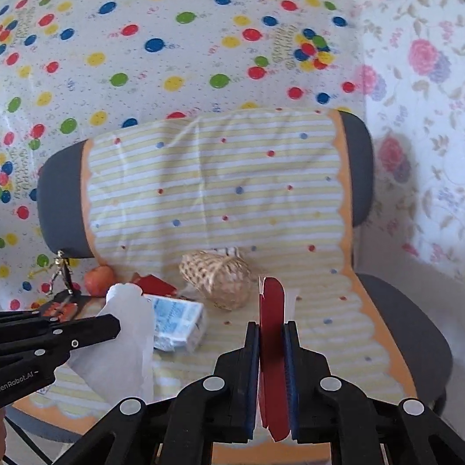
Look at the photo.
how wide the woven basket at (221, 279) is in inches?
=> The woven basket at (221, 279): about 3.5 in.
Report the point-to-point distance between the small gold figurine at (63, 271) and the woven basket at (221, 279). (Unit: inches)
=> About 16.5 in.
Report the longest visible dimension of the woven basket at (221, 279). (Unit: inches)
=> Estimated 5.0 in.
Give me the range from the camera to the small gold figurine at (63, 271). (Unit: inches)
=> The camera is 19.8 in from the small gold figurine at (63, 271).
